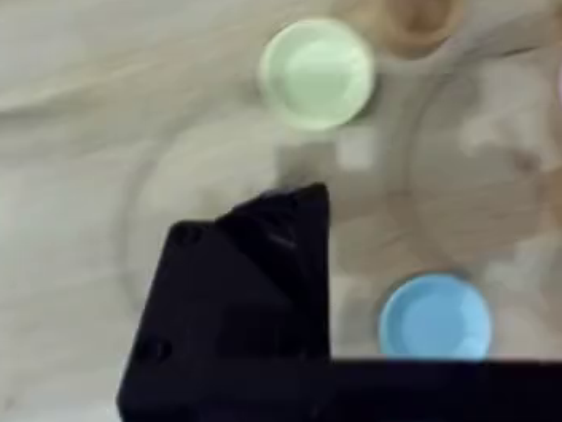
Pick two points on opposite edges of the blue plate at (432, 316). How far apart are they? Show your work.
Real size ≈ 7.9 cm
Opposite edges: (379, 316), (489, 316)
Size in the image = 489 − 379 = 110 px
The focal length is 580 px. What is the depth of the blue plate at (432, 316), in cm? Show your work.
Depth = focal length × real size ÷ size in the image = 580 × 7.9 ÷ 110 = 41.7 cm
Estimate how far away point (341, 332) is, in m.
0.426
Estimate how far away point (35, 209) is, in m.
0.423
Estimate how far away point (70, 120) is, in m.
0.422
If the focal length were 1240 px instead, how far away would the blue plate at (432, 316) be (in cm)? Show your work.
Depth = focal length × real size ÷ size in the image = 1240 × 7.9 ÷ 110 = 89.1 cm
